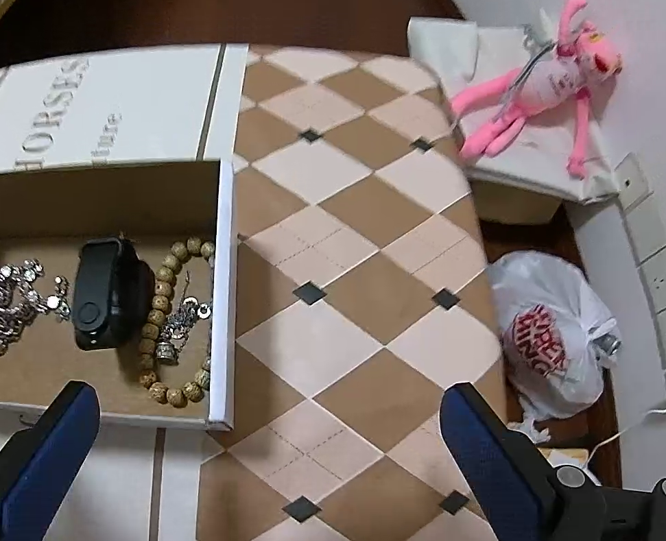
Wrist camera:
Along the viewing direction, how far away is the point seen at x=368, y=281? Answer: 25.0cm
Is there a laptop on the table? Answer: No, there is no laptop on the table.
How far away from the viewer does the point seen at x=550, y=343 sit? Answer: 54.0cm
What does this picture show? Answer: A gripper's two fingers reach over a table with a patterned cover and an open box holding beads, silver jewelry and a black device, with a pink plush toy and a tied white bag off to the side.
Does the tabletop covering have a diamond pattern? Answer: Yes, it does.
